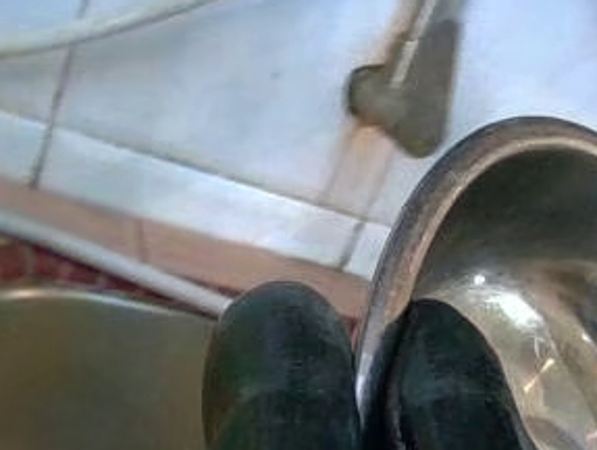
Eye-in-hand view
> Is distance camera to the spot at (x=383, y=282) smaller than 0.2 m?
yep
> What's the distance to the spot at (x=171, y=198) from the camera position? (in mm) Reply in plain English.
Relative to the camera, the spot at (x=171, y=198) sits at a depth of 481 mm.
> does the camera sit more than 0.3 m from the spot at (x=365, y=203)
yep
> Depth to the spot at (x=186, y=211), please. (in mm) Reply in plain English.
Measured from the camera, the spot at (x=186, y=211) is 486 mm away.
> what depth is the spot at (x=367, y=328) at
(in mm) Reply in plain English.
The camera sees the spot at (x=367, y=328) at a depth of 95 mm.
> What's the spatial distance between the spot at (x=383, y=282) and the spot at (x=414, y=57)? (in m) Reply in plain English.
The direct distance between the spot at (x=383, y=282) and the spot at (x=414, y=57) works out to 0.338 m.
